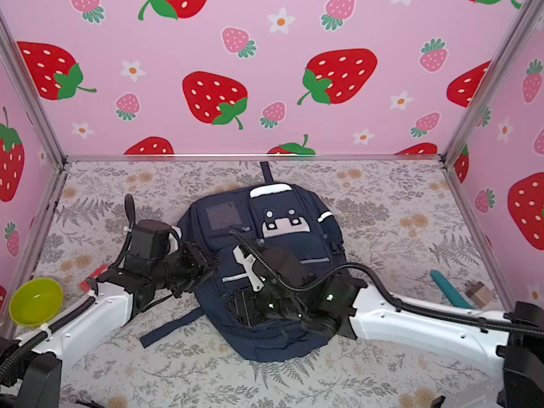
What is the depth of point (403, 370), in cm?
85.3
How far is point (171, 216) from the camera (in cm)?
110.3
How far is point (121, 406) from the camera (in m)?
0.808
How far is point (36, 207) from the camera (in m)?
1.181
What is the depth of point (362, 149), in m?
1.266
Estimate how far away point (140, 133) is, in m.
1.210
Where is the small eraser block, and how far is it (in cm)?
(482, 295), 93.4 cm
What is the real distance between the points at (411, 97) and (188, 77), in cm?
61.0
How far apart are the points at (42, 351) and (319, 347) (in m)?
0.594
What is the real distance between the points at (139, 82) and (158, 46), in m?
0.120
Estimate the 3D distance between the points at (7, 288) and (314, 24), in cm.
98.2
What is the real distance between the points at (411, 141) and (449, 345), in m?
0.876
